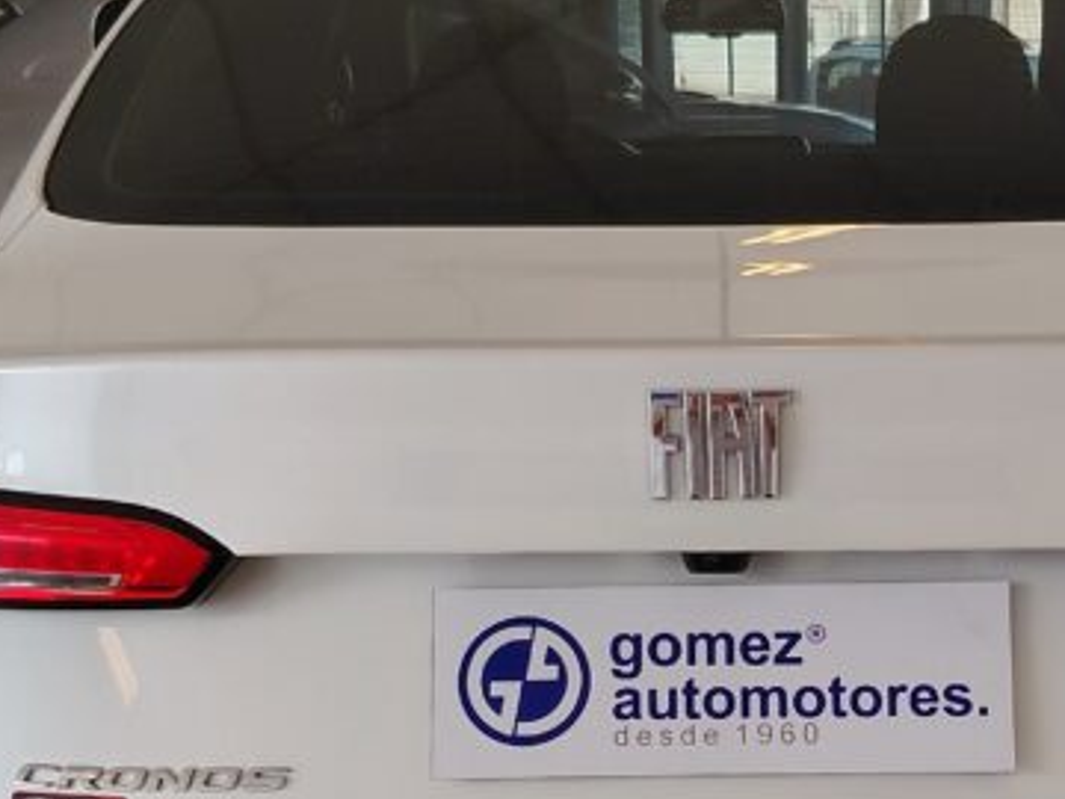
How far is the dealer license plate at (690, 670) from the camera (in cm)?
144.7
